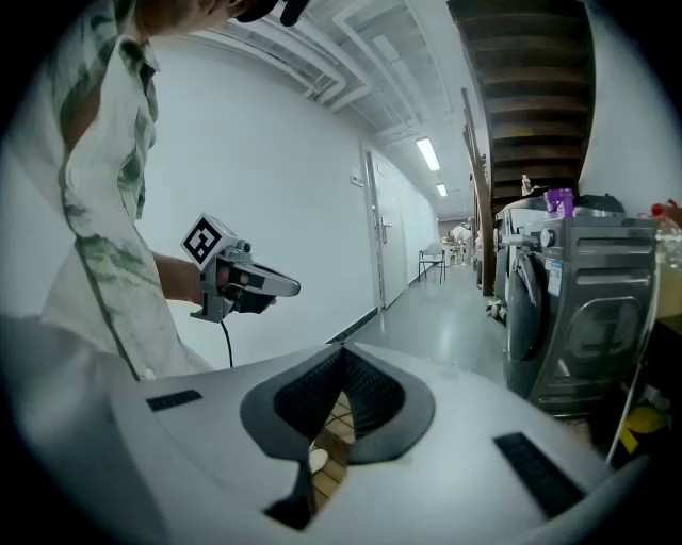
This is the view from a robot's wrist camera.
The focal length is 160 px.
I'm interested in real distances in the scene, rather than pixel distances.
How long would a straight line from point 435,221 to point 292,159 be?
Somewhere around 486.0 centimetres.
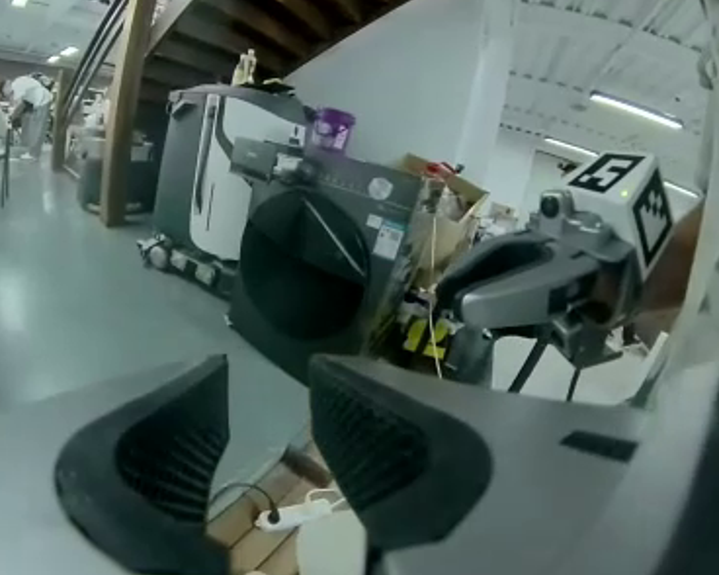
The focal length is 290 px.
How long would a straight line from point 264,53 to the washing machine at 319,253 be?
Somewhere around 220.8 centimetres.
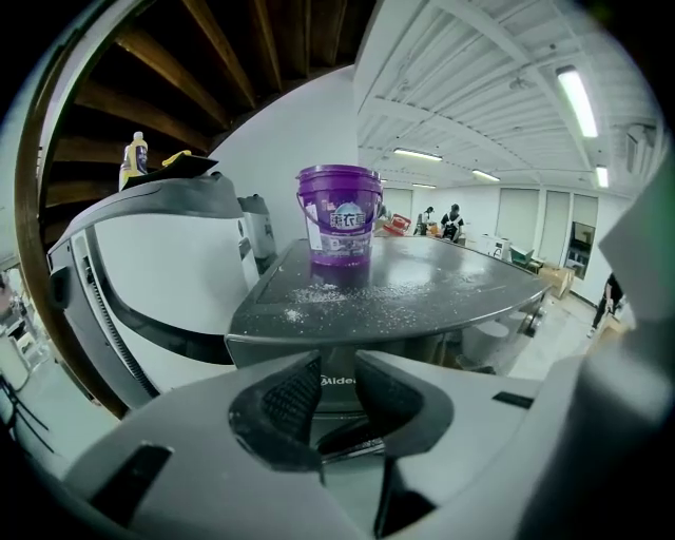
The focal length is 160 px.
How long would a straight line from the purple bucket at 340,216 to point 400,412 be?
Somewhere around 26.0 centimetres.
